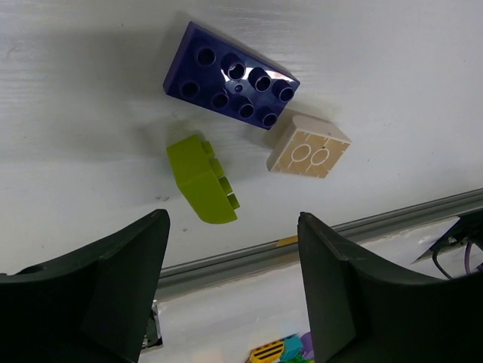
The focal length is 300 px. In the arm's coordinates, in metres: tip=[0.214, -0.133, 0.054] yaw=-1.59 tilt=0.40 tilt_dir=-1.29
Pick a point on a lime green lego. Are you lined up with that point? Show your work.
Lime green lego: at (198, 172)
Spot straight below the gripper: (219, 196)
Gap right in the picture ≈ -0.008 m
Gap up in the picture ≈ 0.018 m
Picture right, in the arm's axes = (cos(yaw), sin(yaw)) = (cos(-1.59), sin(-1.59)) = (-0.019, -1.000)
Picture up, in the arm's axes = (-sin(yaw), cos(yaw)) = (1.000, -0.019)
Move = gap right · picture right + gap up · picture up = -0.008 · (-0.019, -1.000) + 0.018 · (1.000, -0.019) = (0.018, 0.008) m
Target = tip + move = (0.214, -0.133) + (0.018, 0.008) = (0.232, -0.125) m
Length of the move = √(0.018² + 0.008²) = 0.01970 m
Lined up (within 0.02 m)? 0.01970 < 0.02, so yes
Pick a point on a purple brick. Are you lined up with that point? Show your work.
Purple brick: at (213, 75)
Spot straight below the gripper: (219, 196)
Gap right in the picture ≈ 0.007 m (as if seen from straight overhead; perspective puts the point's pixel left of the landing spot)
Gap up in the picture ≈ 0.058 m
Picture right, in the arm's axes = (cos(yaw), sin(yaw)) = (cos(-1.59), sin(-1.59)) = (-0.019, -1.000)
Picture up, in the arm's axes = (-sin(yaw), cos(yaw)) = (1.000, -0.019)
Move = gap right · picture right + gap up · picture up = 0.007 · (-0.019, -1.000) + 0.058 · (1.000, -0.019) = (0.058, -0.008) m
Target = tip + move = (0.214, -0.133) + (0.058, -0.008) = (0.272, -0.141) m
Length of the move = √(0.058² + (-0.008)²) = 0.059 m
Lined up (within 0.02 m)? 0.059 ≥ 0.02, so no
